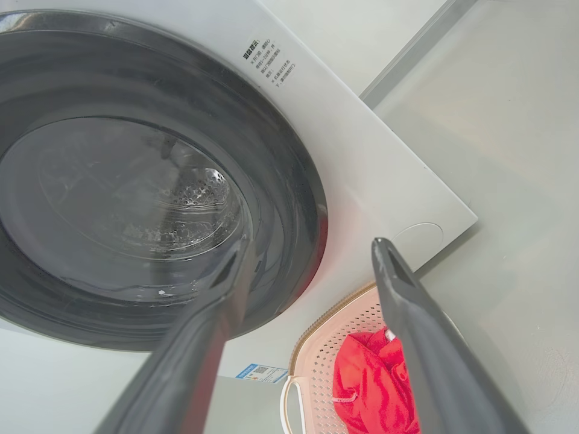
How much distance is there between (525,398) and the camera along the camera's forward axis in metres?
0.337

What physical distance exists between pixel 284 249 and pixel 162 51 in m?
0.268

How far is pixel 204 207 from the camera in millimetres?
459

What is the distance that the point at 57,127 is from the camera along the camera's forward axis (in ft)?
1.119

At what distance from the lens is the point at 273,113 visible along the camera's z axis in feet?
1.099

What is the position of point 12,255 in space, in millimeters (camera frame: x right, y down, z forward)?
(-360, 50, 414)

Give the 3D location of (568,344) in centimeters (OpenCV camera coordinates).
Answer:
(36.0, 16.4, 32.5)

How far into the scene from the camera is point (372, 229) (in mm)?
471

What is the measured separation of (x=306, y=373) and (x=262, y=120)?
0.443 m

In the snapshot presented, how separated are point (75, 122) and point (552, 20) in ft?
2.952

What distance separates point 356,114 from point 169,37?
210 millimetres

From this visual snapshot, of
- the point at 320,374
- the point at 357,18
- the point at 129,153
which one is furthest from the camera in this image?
the point at 357,18

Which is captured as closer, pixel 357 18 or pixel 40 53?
pixel 40 53

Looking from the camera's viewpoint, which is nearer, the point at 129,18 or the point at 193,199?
the point at 129,18

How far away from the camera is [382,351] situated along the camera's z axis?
466mm

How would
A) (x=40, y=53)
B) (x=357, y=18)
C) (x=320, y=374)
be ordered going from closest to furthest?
(x=40, y=53)
(x=320, y=374)
(x=357, y=18)

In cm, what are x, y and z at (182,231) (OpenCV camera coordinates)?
(-16.4, 2.4, 48.3)

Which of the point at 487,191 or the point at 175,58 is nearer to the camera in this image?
the point at 175,58

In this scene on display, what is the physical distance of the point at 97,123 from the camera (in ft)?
1.145

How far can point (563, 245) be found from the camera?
15.22 inches

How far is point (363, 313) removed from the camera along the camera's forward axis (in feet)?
1.631

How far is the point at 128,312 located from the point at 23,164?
0.871 ft

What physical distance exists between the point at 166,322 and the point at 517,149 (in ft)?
2.310
